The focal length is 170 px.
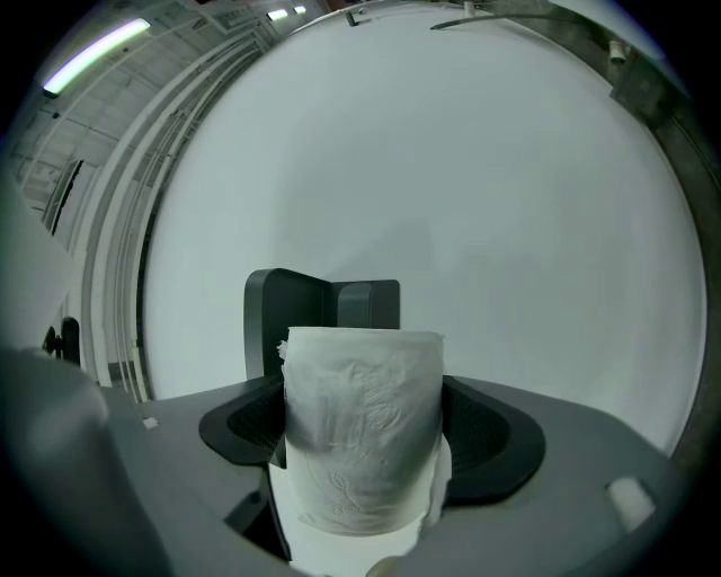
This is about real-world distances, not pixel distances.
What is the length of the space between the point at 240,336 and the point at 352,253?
0.680ft

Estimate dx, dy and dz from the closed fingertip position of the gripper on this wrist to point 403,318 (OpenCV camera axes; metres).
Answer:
(0.048, -0.025, 0.055)

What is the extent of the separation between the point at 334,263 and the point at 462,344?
0.155m

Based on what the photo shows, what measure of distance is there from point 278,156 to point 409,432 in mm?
363

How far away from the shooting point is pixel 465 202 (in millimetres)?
148

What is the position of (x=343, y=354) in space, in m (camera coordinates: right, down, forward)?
(-0.007, 0.025, 0.063)

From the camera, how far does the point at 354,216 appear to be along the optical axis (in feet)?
0.594

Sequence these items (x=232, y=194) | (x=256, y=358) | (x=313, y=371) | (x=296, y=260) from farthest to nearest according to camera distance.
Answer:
1. (x=232, y=194)
2. (x=296, y=260)
3. (x=256, y=358)
4. (x=313, y=371)

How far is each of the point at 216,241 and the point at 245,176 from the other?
132 millimetres

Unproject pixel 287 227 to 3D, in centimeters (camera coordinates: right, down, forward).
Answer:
(-9.6, -8.2, 20.6)

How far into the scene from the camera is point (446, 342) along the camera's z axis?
14.9 centimetres

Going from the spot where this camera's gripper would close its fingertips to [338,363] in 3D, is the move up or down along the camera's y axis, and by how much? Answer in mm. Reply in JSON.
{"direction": "up", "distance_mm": 24}

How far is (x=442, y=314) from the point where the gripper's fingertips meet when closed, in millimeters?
99

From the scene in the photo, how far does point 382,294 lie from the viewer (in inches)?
6.59

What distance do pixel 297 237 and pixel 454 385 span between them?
0.211 meters

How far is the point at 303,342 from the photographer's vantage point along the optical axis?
2.68 inches

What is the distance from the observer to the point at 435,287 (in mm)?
154

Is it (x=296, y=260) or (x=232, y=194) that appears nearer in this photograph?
(x=296, y=260)

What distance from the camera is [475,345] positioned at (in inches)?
5.50

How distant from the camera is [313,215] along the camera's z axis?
19.6cm

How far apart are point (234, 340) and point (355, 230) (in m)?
0.243

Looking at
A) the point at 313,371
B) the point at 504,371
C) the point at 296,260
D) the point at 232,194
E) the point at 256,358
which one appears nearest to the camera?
the point at 313,371

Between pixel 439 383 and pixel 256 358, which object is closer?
pixel 439 383

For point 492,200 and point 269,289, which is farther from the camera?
point 492,200

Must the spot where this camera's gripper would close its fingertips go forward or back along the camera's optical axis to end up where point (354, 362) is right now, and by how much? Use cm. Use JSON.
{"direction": "back", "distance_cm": 4.4}

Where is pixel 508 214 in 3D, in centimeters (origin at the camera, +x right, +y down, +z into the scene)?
(15.1, -7.6, 13.4)

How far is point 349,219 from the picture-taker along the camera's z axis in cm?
18.2
